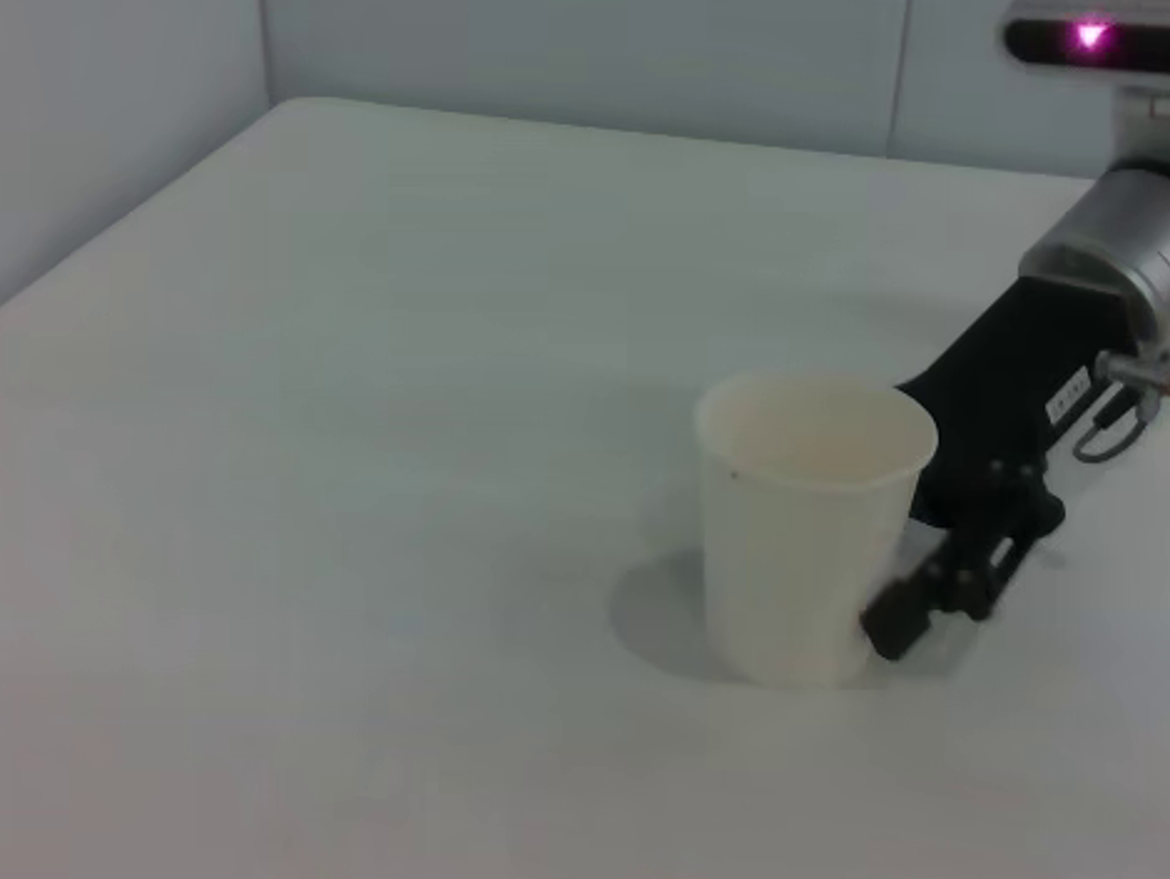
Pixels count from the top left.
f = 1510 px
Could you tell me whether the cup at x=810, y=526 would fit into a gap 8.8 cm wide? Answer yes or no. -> Yes
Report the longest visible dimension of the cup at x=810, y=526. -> 9.6 cm
